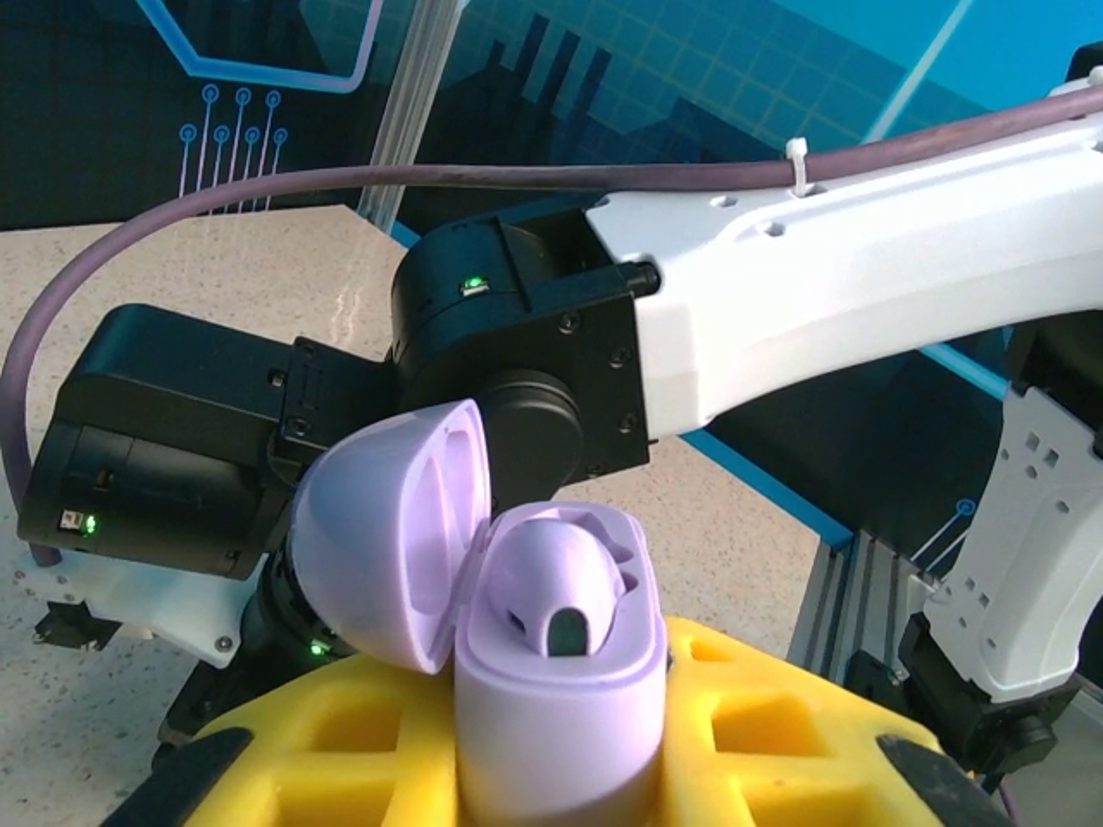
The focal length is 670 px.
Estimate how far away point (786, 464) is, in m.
0.769
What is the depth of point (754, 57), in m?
0.658
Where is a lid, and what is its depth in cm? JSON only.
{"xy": [392, 507], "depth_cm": 6.1}
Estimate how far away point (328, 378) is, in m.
0.196
